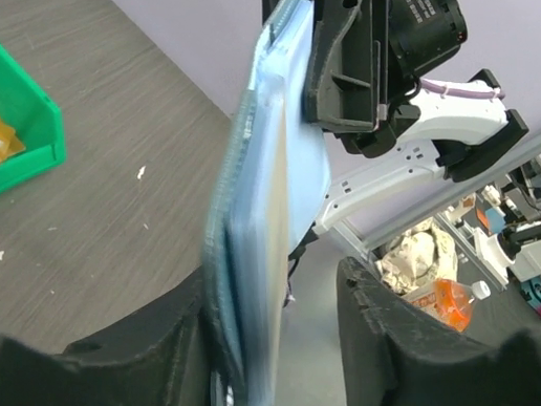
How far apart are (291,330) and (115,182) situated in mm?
345

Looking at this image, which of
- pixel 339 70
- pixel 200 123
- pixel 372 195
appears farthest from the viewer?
pixel 200 123

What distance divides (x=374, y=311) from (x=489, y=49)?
0.781m

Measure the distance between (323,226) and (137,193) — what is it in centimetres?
26.2

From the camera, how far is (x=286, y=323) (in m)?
0.712

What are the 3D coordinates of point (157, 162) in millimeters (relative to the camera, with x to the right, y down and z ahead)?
(-170, -62, 698)

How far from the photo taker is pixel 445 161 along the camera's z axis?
1.844ft

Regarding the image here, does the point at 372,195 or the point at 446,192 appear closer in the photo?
the point at 372,195

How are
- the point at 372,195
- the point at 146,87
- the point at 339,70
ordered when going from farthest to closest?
the point at 146,87
the point at 372,195
the point at 339,70

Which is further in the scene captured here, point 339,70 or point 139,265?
point 139,265

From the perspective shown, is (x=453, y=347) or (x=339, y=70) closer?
(x=453, y=347)

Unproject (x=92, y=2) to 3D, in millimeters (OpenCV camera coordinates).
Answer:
(-306, -346, 793)

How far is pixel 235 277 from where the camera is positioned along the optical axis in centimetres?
8.7

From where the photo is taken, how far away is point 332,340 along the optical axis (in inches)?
30.14

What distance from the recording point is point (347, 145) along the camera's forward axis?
38.6cm

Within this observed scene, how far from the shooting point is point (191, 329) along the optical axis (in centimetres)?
8.4

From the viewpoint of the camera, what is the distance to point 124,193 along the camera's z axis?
0.623m

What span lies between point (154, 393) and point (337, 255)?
872 mm

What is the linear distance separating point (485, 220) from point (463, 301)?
903 millimetres

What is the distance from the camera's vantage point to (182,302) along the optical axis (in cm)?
9.8

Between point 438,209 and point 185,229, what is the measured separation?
1.720ft

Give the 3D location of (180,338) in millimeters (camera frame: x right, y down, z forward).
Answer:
(-15, 23, 79)

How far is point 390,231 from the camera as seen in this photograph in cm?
96.3
